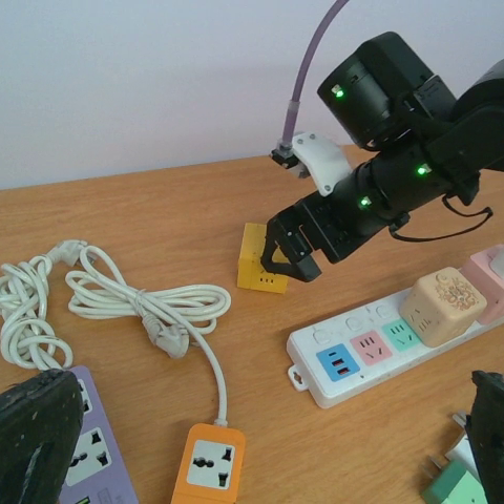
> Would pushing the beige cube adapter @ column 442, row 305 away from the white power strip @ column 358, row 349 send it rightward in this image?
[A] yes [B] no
A
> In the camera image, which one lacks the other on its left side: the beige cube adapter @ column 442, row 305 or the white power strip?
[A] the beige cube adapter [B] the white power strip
B
